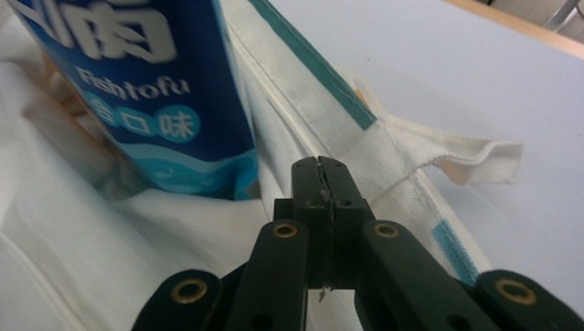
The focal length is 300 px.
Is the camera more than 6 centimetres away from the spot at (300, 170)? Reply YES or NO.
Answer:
YES
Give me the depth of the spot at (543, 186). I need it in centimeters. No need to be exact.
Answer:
~20 centimetres
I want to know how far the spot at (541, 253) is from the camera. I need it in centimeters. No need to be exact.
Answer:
~18 centimetres
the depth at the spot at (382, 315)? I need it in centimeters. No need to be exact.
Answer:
~6 centimetres
